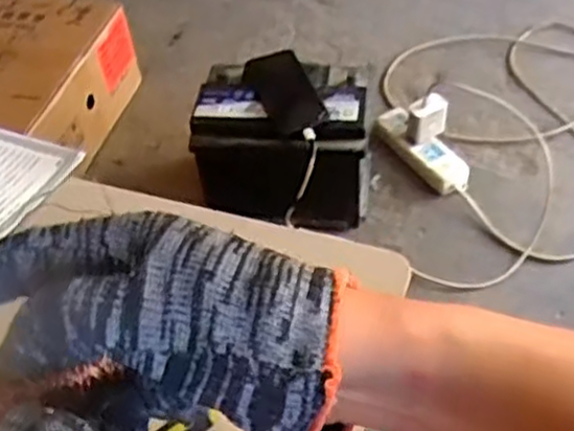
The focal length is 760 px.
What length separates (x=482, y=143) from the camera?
1.158m

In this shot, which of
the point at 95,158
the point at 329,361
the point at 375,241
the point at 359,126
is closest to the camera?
the point at 329,361

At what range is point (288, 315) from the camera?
23.3cm

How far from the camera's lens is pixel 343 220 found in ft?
3.570

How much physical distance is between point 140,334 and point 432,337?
94 millimetres

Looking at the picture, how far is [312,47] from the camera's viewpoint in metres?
1.365

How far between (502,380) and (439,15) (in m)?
1.170

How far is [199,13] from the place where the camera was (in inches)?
56.52

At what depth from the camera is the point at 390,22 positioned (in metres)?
1.381

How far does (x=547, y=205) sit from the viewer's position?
106.2cm

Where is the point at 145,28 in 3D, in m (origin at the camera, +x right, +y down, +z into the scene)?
(-0.260, -0.344, 1.376)

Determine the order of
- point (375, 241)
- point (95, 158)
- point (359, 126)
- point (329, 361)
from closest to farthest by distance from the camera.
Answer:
1. point (329, 361)
2. point (359, 126)
3. point (375, 241)
4. point (95, 158)

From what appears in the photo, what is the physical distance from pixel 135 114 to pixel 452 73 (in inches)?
21.10

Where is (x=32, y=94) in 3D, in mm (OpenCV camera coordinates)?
(-369, -176, 1080)

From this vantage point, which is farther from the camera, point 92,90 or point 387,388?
point 92,90

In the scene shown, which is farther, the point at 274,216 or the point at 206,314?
the point at 274,216

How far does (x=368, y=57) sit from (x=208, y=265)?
117.1 centimetres

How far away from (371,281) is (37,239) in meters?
0.304

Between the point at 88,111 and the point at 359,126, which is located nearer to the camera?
the point at 359,126

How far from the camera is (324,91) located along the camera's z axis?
0.994 m

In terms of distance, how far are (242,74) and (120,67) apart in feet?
0.929

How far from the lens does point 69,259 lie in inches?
10.16

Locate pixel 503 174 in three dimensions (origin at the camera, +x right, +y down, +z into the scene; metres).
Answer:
(0.317, -0.061, 1.122)
